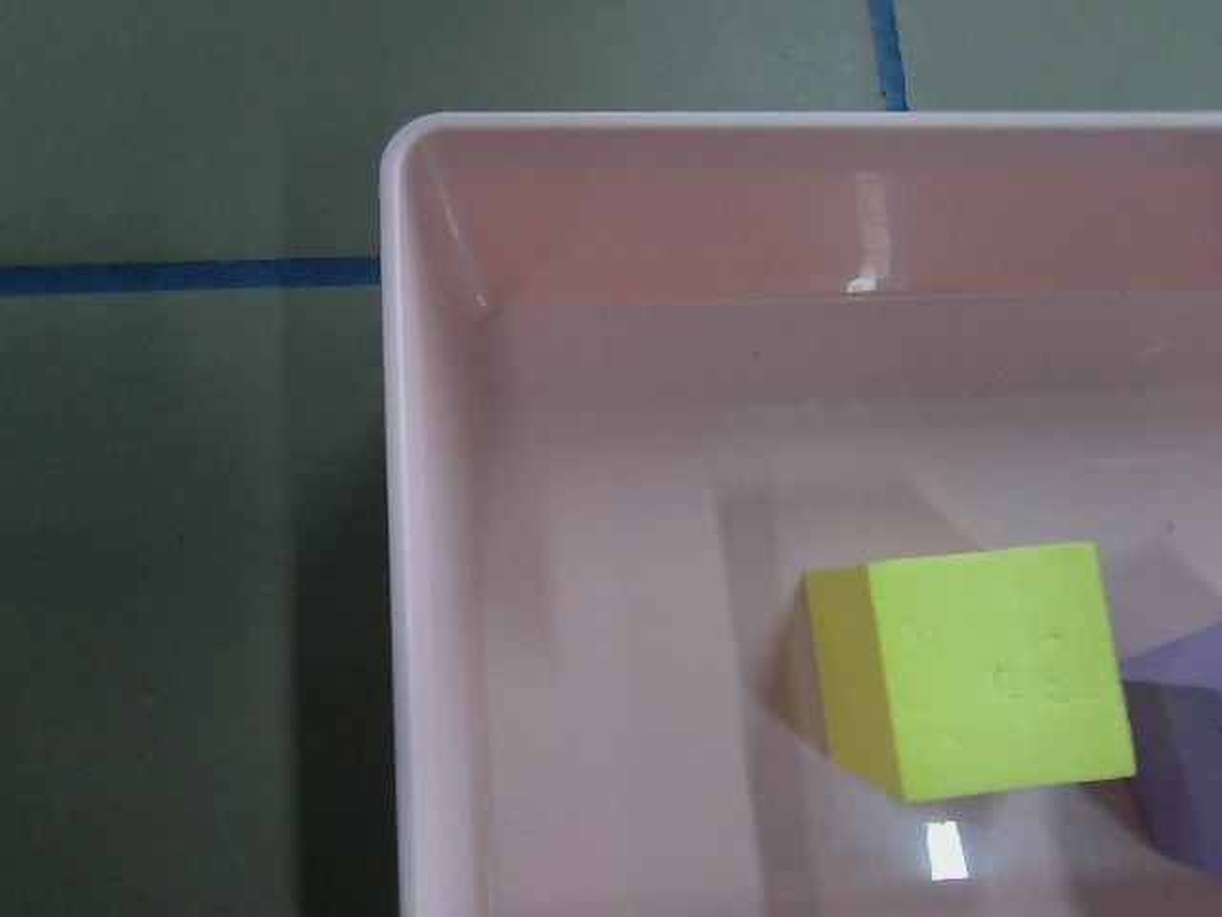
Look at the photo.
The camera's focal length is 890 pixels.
breadth of the yellow-green block near (972,671) (mm) = 82
